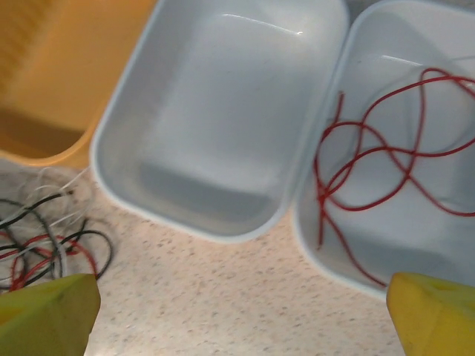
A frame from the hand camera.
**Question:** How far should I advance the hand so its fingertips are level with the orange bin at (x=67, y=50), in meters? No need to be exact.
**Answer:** approximately 0.28 m

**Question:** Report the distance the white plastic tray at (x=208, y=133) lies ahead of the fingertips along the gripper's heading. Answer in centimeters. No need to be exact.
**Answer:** approximately 22 cm

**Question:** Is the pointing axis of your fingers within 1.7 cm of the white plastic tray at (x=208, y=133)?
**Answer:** no

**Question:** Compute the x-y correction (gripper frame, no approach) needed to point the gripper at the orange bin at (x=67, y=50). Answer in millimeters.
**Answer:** 193 mm left, 61 mm up

